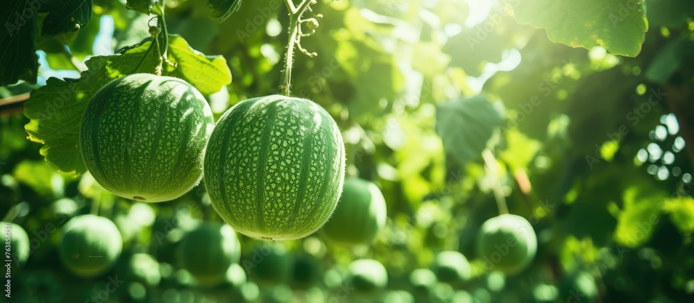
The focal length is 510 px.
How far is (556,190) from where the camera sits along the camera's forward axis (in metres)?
4.26

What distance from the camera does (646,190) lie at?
4070 mm

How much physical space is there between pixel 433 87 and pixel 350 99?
104cm

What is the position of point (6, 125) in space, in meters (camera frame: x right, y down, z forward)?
(-2.39, -0.18, 3.54)

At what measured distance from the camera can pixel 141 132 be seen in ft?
4.46

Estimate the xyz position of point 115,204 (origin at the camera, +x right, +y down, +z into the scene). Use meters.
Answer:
(-1.96, 0.45, 4.27)

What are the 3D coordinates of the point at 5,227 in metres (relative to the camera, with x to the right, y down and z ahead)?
(-2.26, 0.50, 3.34)

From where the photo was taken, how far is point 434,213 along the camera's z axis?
7.12 metres

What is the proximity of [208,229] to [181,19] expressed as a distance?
1.42m

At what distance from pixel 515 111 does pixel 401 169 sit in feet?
4.03

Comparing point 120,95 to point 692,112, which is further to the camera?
point 692,112

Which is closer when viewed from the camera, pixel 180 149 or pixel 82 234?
pixel 180 149

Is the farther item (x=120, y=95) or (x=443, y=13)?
(x=443, y=13)

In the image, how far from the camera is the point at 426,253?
8156mm

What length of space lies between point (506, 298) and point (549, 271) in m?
3.19

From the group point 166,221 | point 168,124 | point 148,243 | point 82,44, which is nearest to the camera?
point 168,124

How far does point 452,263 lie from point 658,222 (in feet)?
5.86

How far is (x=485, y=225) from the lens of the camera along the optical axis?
12.0ft

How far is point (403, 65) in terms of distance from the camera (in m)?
3.43

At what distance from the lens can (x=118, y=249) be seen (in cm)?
315

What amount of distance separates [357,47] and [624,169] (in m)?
2.39

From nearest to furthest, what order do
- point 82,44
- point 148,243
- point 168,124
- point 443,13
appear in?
point 168,124, point 82,44, point 443,13, point 148,243

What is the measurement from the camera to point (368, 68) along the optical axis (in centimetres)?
336
